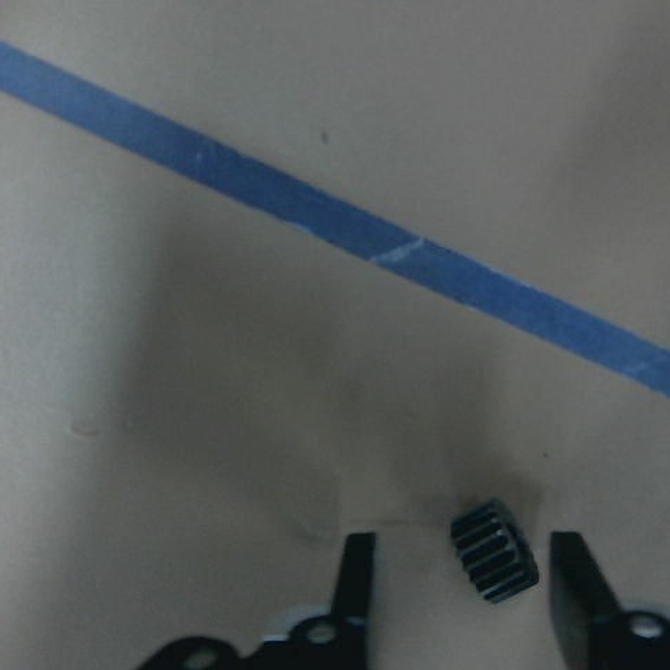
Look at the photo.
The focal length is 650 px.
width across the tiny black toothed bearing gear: 0.6 inches.
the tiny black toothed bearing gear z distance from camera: 5.8 inches.
